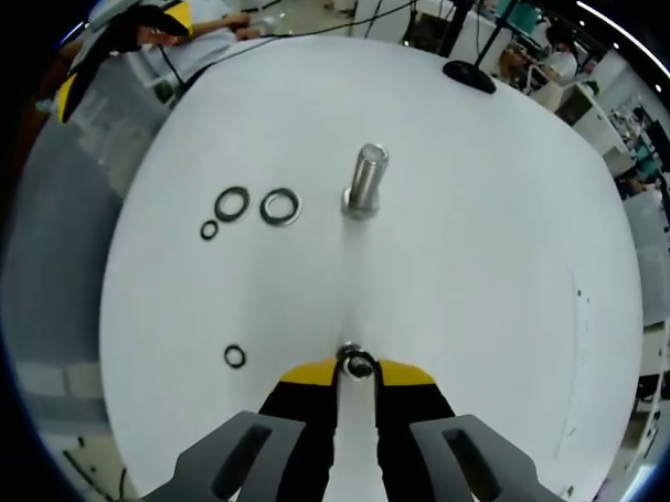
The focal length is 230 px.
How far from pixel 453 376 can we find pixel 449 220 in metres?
0.138

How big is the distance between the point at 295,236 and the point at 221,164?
11.2cm

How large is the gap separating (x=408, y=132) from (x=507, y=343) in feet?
0.788

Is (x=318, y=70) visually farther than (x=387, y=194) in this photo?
Yes

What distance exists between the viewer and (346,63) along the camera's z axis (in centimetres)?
27.2

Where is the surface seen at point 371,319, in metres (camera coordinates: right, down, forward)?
(0.026, 0.050, 0.166)

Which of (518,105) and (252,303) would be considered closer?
(252,303)

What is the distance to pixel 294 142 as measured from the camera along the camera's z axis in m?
0.213

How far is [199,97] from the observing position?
0.796 ft

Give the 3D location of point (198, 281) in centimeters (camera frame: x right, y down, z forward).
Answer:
(-11.2, 2.4, 16.7)

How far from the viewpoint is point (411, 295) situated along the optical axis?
172 mm

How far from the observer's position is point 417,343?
0.161 metres

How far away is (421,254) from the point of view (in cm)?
18.3

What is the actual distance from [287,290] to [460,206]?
175 mm

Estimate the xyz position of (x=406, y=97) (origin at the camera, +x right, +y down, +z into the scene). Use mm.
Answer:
(90, -203, 250)

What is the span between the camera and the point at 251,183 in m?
0.196

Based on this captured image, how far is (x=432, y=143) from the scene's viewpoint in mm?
224

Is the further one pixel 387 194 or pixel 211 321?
pixel 387 194

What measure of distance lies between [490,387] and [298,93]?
1.247 feet

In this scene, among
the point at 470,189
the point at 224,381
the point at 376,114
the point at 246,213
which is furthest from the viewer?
the point at 376,114

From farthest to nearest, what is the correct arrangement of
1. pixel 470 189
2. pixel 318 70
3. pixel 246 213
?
1. pixel 318 70
2. pixel 470 189
3. pixel 246 213

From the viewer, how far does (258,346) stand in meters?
0.155

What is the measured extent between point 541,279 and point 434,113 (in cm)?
24.1
